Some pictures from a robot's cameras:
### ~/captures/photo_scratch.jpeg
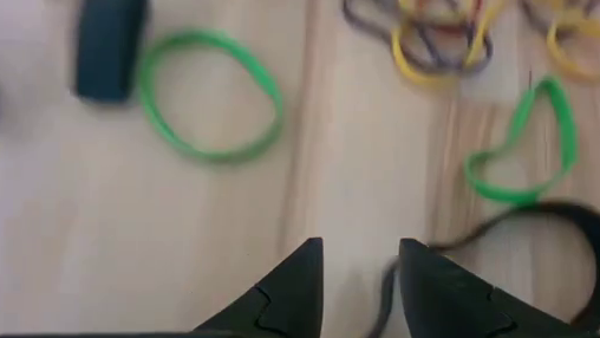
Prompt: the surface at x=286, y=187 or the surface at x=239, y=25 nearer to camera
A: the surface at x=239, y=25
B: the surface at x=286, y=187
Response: B

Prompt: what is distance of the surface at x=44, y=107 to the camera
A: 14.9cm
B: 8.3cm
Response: A

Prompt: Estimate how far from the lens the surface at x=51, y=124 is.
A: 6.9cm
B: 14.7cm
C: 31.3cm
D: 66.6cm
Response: B

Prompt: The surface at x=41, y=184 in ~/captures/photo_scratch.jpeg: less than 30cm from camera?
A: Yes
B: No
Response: A

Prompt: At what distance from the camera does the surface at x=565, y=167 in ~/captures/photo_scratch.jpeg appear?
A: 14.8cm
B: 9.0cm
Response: A

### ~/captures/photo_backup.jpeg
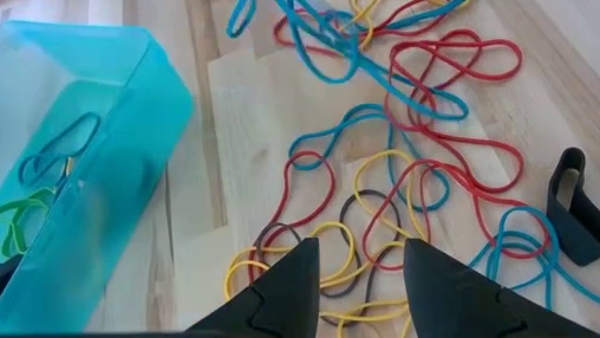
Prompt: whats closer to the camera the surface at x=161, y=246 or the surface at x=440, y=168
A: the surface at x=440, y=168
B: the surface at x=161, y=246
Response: A

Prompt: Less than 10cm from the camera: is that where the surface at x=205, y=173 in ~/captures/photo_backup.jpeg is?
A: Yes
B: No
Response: B

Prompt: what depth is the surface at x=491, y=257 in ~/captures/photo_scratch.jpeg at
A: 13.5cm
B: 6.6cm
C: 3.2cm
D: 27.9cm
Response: A

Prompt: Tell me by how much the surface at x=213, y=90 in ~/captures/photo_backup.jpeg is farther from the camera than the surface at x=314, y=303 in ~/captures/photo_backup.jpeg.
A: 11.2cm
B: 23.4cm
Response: B

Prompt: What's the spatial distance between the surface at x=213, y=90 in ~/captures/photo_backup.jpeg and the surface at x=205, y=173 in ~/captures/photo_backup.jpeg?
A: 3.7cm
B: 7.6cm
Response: B

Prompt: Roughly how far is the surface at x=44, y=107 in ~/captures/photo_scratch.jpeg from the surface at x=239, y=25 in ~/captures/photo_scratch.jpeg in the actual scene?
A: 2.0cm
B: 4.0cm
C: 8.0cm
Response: C

